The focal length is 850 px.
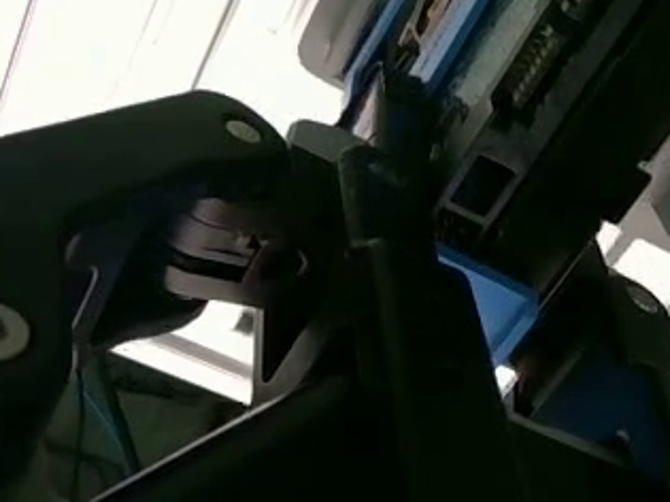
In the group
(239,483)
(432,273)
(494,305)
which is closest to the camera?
(239,483)

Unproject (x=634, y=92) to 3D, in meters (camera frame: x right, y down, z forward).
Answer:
(0.040, -0.021, 0.108)

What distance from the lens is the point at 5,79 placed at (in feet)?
1.057

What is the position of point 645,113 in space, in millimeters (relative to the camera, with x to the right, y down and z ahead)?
(42, -18, 109)

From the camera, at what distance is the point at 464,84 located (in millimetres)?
135

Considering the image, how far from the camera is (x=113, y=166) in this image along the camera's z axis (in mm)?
97

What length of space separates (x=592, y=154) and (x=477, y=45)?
0.033 meters

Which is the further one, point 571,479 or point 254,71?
point 254,71

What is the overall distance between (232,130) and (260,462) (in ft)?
0.162

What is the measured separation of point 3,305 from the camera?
0.076 meters

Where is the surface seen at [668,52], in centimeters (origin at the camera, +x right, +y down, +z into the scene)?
(4.3, -2.6, 10.5)

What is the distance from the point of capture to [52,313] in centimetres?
7.7

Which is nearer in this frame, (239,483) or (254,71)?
(239,483)

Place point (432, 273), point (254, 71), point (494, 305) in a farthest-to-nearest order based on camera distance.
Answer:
point (254, 71) > point (494, 305) > point (432, 273)

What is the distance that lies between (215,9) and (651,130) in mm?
220

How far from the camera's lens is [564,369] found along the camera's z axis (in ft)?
0.406

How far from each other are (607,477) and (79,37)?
0.272 m

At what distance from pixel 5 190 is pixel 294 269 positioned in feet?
0.134

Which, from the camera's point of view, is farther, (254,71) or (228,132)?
(254,71)

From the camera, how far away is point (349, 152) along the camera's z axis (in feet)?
0.413

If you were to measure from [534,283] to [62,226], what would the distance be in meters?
0.067

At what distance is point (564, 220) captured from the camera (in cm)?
11.8

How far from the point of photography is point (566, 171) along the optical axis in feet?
0.376
